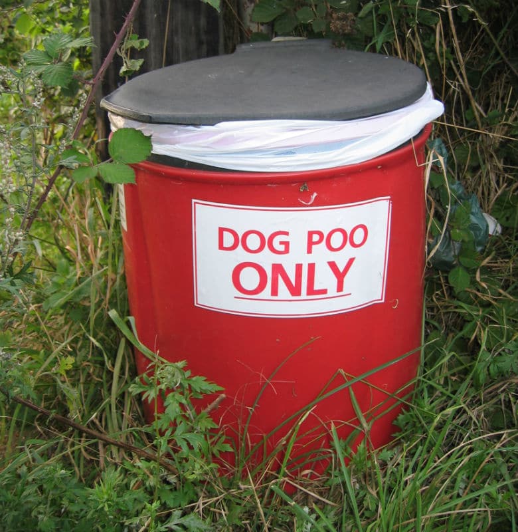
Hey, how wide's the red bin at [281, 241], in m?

My estimate is 0.448 m.

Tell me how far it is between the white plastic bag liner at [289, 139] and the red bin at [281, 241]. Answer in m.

~0.144 m

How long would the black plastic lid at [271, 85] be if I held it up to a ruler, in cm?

About 47.3 cm.

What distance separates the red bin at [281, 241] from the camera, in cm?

It's roughly 139.8 cm from the lens.

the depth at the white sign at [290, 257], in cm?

About 140.6 cm from the camera.

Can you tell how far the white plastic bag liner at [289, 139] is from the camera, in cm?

About 135.2 cm from the camera.

